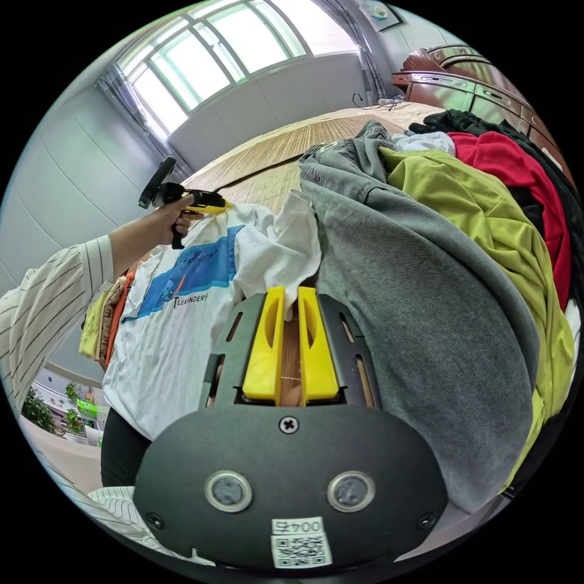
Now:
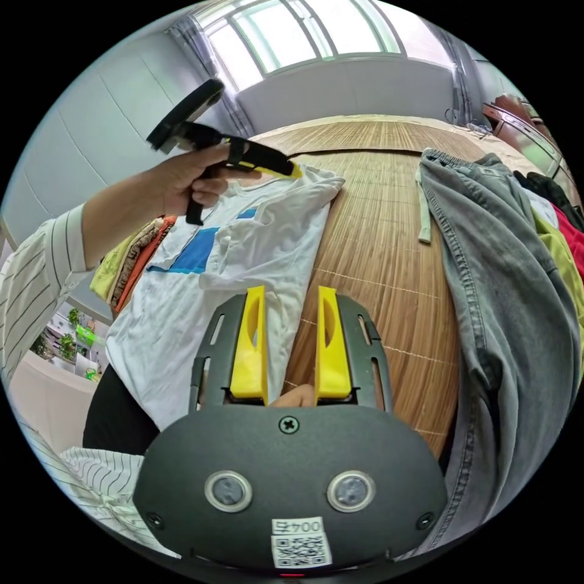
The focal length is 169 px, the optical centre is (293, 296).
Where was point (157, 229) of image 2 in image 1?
[122, 286]
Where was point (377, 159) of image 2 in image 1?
[277, 173]
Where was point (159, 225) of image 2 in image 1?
[123, 282]
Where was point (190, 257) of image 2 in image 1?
[150, 301]
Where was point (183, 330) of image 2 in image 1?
[152, 354]
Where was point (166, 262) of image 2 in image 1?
[134, 311]
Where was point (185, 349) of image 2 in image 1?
[155, 368]
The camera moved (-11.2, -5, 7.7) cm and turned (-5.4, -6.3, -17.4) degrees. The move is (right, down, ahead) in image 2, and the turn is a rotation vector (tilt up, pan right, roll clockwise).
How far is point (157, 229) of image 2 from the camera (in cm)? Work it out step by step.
Match in image 1: (122, 286)
Lens distortion: too large to triangulate
Estimated depth ≈ 51.2 cm
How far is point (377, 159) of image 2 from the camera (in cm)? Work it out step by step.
Match in image 1: (277, 173)
Lens distortion: too large to triangulate
Estimated depth ≈ 33.7 cm
